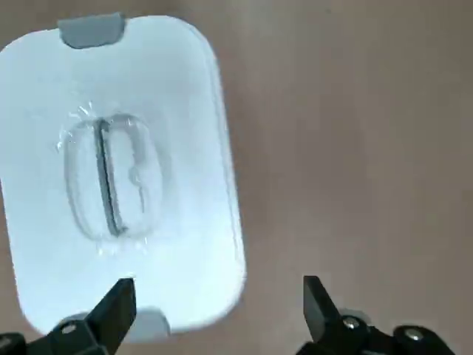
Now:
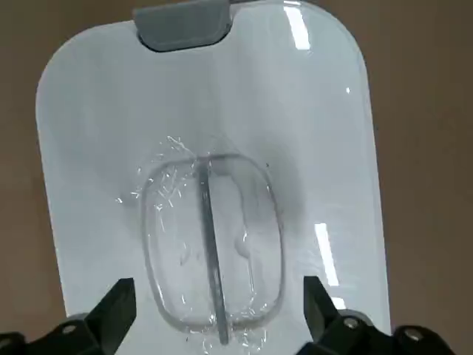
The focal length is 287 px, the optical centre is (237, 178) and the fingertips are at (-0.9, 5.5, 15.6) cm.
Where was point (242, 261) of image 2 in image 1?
[135, 189]
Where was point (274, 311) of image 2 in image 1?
[158, 224]
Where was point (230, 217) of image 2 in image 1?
[125, 157]
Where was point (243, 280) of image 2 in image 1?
[136, 203]
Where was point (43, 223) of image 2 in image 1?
out of view
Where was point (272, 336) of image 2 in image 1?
[156, 242]
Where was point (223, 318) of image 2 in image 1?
[122, 231]
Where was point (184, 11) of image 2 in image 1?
[95, 22]
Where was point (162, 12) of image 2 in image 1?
[80, 22]
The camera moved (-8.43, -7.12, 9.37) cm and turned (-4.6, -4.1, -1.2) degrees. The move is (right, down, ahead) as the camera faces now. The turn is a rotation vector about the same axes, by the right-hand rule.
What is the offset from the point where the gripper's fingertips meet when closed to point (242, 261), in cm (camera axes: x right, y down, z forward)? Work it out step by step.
Same point in image 1: (135, 189)
Lens distortion: small
With the camera's turn undone = (135, 189) rotated by (4.6, 4.1, 1.2) degrees = (158, 164)
Parallax in y = 164 - 261 = -97 px
Pixels from centre = 164 - 178 = -14 px
Depth = (focal length * move down - pixels from centre * move ahead) / parallax = (287 * (-7.12) - (-14) * 9.37) / (-97) = (-2043.44 - (-131.18)) / (-97) = -1912.26 / (-97) = 19.7 cm
Right of the camera = (x - centre x) * depth / focal length = (242 - 237) * 19.7 / 287 = 0.3 cm
Down from the camera = (y - centre y) * depth / focal length = (261 - 178) * 19.7 / 287 = 5.7 cm
From the fingertips = (right, down, depth) - fingertips = (0.3, 5.7, 19.7) - (-0.9, 5.5, 15.6) = (1.2, 0.2, 4.1) cm
Between the fingers? no
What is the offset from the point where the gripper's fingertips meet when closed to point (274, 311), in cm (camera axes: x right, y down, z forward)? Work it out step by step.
Same point in image 1: (158, 224)
Lens distortion: small
With the camera's turn undone = (158, 224) rotated by (4.6, 4.1, 1.2) degrees = (180, 199)
Parallax in y = 199 - 311 = -112 px
Pixels from centre = 199 - 178 = 21 px
Depth = (focal length * move down - pixels from centre * move ahead) / parallax = (287 * (-7.12) - 21 * 9.37) / (-112) = (-2043.44 - 196.77) / (-112) = -2240.21 / (-112) = 20.0 cm
Right of the camera = (x - centre x) * depth / focal length = (274 - 237) * 20.0 / 287 = 2.6 cm
Down from the camera = (y - centre y) * depth / focal length = (311 - 178) * 20.0 / 287 = 9.3 cm
From the fingertips = (right, down, depth) - fingertips = (2.6, 9.3, 20.0) - (-0.9, 5.5, 15.6) = (3.5, 3.8, 4.4) cm
Between the fingers? no
